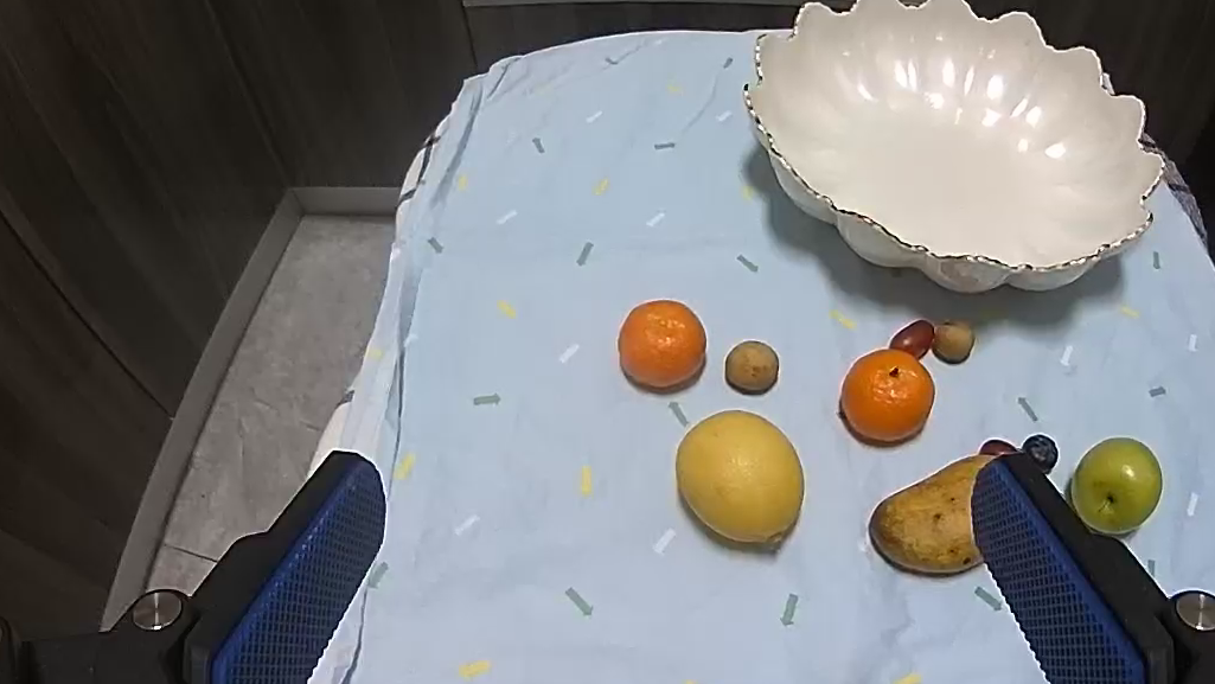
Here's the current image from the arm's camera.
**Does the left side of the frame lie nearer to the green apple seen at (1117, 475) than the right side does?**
no

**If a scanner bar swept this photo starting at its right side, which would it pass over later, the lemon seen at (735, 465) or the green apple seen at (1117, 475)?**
the lemon

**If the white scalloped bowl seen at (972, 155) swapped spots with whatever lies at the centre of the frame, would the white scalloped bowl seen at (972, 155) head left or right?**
left

